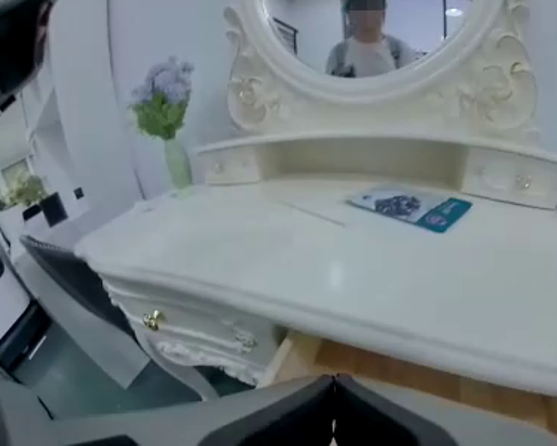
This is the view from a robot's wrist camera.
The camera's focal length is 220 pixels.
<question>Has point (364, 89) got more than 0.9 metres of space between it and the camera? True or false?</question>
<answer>false</answer>
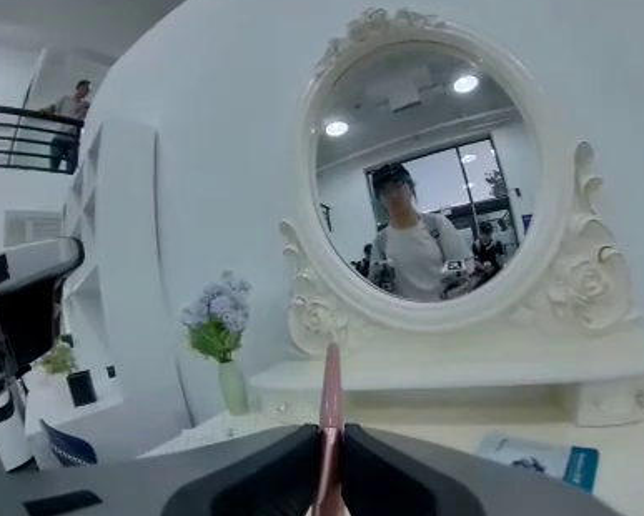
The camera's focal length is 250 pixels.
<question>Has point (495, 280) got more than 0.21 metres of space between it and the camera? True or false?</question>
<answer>true</answer>
